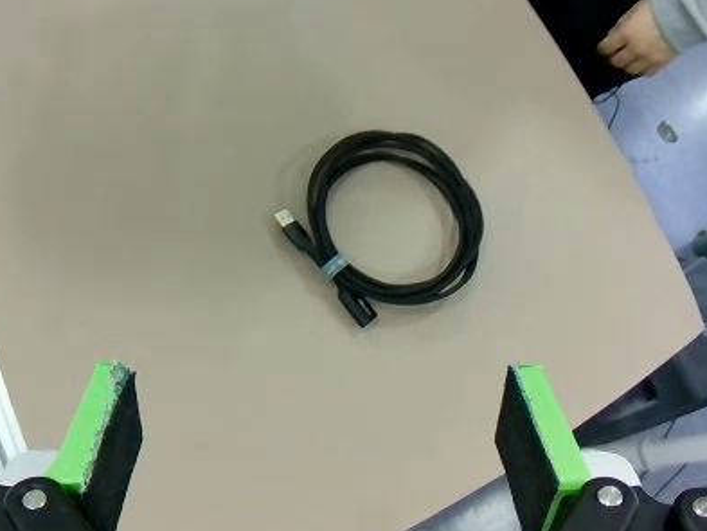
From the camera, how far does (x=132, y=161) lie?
476 millimetres

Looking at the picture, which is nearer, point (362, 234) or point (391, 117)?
point (362, 234)

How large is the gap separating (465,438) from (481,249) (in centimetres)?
15.8

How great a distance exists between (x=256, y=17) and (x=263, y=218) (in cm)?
19.5

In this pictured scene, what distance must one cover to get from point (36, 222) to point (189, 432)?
0.190m

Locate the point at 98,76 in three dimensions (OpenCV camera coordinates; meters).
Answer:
(-0.208, -0.153, 0.489)

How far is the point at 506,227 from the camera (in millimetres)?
559

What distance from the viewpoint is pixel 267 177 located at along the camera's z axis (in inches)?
19.93

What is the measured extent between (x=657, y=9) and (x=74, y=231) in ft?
2.408

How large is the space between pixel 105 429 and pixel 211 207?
38.7cm

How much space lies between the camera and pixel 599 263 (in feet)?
1.903

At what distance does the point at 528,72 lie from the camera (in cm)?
62.4

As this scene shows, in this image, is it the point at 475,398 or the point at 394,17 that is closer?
the point at 475,398

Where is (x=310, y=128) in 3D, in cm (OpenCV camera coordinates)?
(-3.5, -11.3, 53.1)

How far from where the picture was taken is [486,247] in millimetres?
547

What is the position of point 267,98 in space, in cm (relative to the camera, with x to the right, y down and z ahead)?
(-7.1, -13.9, 52.8)

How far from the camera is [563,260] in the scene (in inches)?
22.35

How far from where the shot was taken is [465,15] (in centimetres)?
62.4

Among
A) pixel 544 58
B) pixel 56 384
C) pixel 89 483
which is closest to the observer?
pixel 89 483

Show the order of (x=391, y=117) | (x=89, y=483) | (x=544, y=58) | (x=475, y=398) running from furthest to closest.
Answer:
(x=544, y=58)
(x=391, y=117)
(x=475, y=398)
(x=89, y=483)

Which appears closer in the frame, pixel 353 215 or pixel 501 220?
pixel 353 215

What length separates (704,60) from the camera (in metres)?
2.165

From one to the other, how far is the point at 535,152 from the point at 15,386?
0.486 meters
